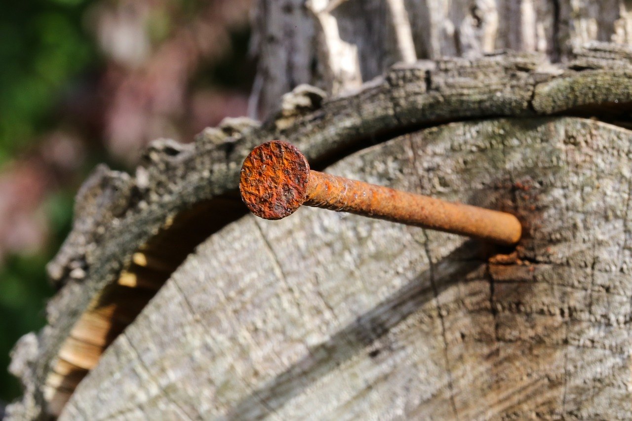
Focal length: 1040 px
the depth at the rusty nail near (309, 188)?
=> 14.1 centimeters
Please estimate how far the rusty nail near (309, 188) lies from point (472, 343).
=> 5.2 centimeters
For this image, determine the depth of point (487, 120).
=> 17.5 centimeters
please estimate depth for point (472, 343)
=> 17.8 centimeters
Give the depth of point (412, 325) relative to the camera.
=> 18.1 centimeters
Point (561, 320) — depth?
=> 17.2 centimeters
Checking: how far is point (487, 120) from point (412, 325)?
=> 3.7 centimeters
